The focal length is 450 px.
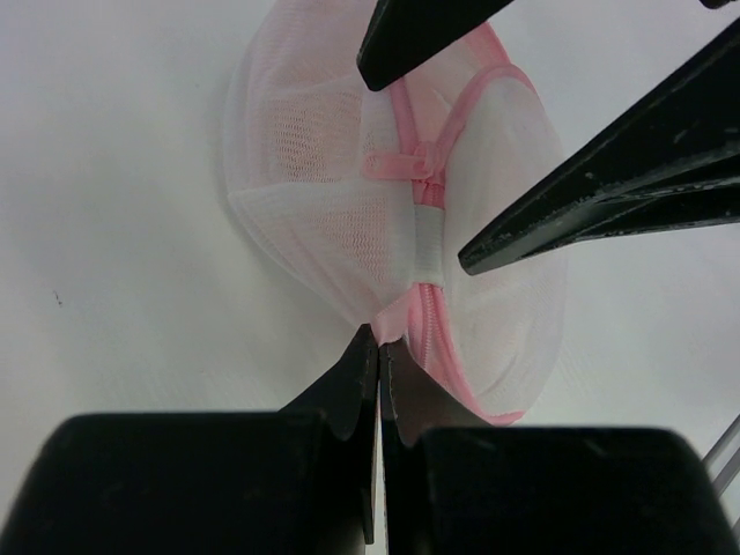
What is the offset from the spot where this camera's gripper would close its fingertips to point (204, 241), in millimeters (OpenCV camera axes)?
(-85, -37, 71)

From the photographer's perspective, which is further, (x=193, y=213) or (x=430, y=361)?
(x=193, y=213)

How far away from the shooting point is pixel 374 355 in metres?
0.114

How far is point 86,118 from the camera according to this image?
21.4 cm

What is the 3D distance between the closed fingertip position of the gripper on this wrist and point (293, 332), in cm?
8.8

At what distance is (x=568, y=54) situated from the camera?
0.354 meters

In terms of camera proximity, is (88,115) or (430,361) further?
(88,115)

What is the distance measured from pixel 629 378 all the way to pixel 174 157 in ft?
1.008

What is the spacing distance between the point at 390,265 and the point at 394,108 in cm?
4.8

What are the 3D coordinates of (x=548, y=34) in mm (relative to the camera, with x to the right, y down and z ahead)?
(136, -192, 351)

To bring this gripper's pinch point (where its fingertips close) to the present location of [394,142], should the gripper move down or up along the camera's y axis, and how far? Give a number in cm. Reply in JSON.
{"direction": "up", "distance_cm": 6.0}

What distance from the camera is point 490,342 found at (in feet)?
0.507

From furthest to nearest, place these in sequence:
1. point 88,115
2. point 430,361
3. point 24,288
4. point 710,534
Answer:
point 88,115 → point 24,288 → point 430,361 → point 710,534

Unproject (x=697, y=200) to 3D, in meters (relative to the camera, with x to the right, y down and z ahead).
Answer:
(0.075, -0.018, 0.104)

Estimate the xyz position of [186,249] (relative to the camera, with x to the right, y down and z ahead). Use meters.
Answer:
(-0.091, -0.014, 0.216)

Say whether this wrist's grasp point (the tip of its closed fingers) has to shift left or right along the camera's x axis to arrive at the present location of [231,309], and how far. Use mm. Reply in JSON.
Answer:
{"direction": "left", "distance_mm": 70}

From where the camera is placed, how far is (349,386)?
0.093 m

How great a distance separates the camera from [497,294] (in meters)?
0.152

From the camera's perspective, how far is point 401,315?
13.2 centimetres

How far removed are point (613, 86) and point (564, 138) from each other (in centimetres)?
8.5

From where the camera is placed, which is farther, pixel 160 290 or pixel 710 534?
pixel 160 290

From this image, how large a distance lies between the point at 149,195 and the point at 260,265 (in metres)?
0.062

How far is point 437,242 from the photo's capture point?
0.450 ft

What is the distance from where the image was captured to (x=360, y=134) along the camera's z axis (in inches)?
5.52

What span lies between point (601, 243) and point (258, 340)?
0.245 m

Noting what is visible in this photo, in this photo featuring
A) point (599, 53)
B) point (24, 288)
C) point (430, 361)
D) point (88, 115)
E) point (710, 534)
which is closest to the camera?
point (710, 534)

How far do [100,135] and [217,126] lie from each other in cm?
5.5
